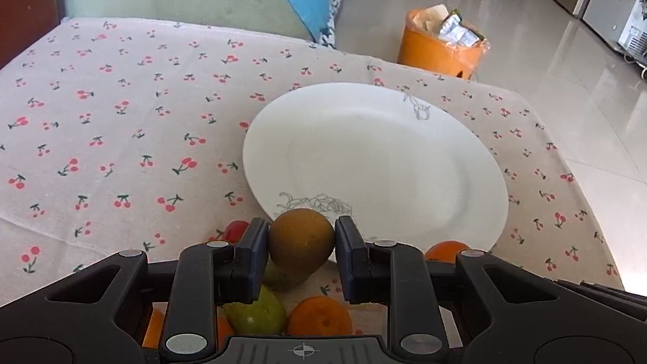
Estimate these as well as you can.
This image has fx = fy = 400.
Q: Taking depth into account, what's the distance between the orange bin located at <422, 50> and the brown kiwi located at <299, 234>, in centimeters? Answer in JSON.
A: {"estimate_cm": 73.6}
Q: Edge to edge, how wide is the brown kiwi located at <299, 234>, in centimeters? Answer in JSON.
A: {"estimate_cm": 2.5}
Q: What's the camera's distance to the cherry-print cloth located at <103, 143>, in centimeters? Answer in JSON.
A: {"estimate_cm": 27.3}
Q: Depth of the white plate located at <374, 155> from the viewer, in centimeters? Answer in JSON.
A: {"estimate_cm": 31.2}
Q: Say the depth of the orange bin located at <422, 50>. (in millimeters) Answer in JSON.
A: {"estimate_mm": 802}
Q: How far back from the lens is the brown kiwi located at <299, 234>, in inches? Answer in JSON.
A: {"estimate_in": 5.5}
